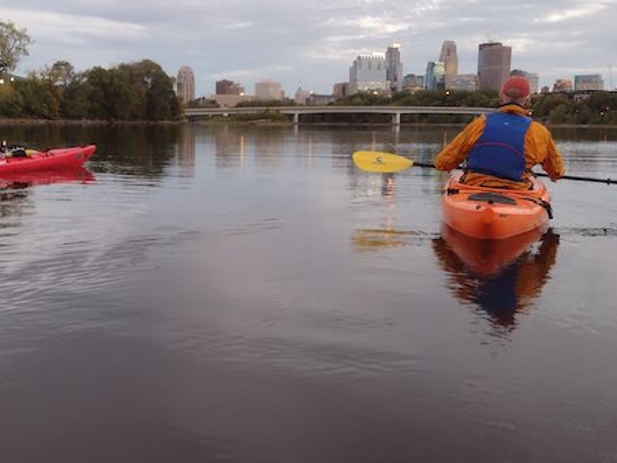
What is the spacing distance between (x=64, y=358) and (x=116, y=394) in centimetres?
88

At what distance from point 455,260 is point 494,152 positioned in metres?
2.30

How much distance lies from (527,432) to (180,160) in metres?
25.4

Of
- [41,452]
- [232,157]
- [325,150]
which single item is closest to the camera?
[41,452]

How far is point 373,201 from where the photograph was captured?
49.5 ft

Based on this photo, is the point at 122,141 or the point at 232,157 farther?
the point at 122,141

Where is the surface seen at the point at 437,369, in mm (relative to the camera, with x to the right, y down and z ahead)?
(1046, 1124, 5207)

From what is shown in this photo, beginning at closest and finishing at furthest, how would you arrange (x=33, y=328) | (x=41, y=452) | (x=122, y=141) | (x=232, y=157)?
(x=41, y=452)
(x=33, y=328)
(x=232, y=157)
(x=122, y=141)

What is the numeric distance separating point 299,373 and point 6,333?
2787mm

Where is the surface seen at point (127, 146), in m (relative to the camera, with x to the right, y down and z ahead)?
(-11.54, -5.40, 39.23)

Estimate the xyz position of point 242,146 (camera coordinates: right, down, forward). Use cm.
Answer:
(-443, -564, 4143)

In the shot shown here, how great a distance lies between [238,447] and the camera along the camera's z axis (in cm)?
391

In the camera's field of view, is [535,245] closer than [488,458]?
No

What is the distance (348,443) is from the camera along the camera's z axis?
400 cm

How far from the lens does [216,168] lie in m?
23.8

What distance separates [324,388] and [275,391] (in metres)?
0.38

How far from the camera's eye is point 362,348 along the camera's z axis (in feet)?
18.3

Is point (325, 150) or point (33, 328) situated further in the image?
point (325, 150)

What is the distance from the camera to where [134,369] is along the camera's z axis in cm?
501

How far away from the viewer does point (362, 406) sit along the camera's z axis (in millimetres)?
4500

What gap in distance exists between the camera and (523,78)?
33.2 ft

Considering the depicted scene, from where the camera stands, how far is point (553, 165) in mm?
10800

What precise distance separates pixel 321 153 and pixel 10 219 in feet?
77.6
